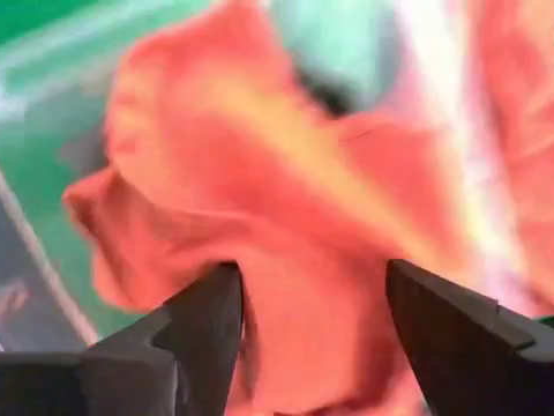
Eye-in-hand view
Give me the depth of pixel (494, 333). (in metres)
0.062 m

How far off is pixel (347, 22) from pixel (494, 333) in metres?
0.209 m

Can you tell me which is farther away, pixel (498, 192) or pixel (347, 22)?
pixel (498, 192)

